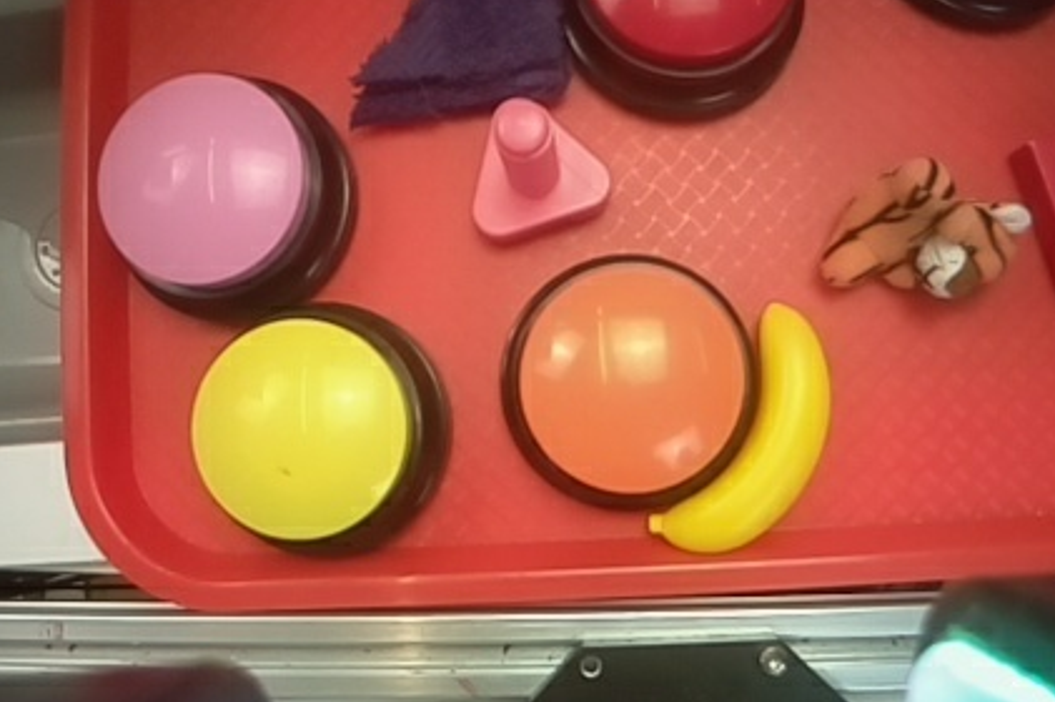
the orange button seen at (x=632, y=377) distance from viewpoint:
25.8 cm
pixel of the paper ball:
paper ball not visible
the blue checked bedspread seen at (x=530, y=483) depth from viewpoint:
not in this picture
